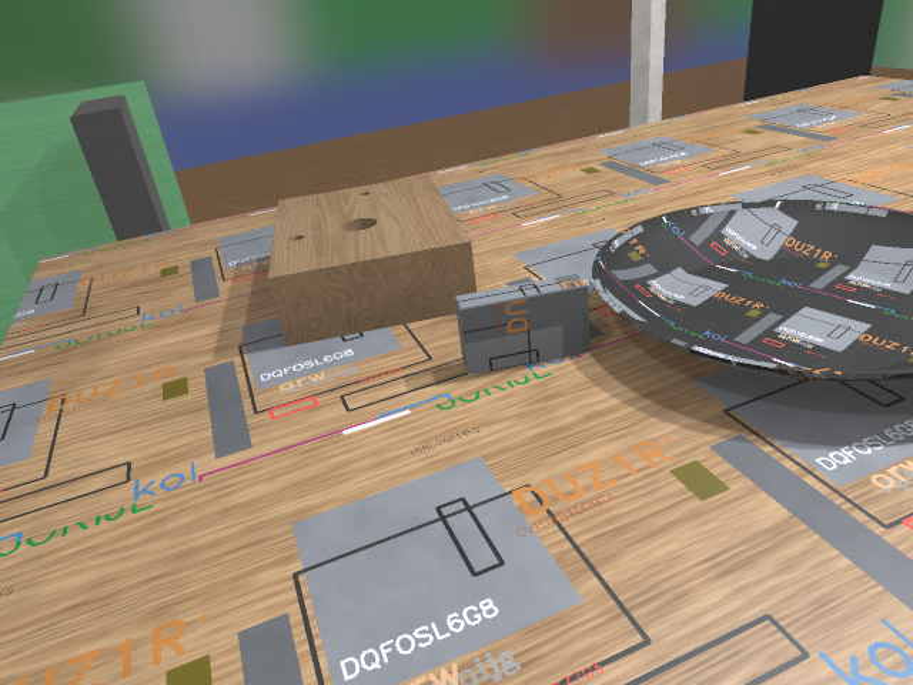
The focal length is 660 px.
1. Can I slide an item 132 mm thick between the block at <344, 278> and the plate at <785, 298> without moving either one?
no
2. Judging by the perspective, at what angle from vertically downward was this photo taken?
approximately 60°
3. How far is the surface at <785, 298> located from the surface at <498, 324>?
approximately 191 mm
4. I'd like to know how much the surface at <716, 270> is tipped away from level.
approximately 1°
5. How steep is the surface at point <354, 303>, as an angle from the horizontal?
approximately 90°
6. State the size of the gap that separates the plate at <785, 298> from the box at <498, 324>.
approximately 10 mm
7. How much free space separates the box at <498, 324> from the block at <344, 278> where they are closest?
approximately 64 mm
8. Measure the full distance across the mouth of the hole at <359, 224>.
approximately 27 mm
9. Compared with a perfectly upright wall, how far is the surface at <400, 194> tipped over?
approximately 90°
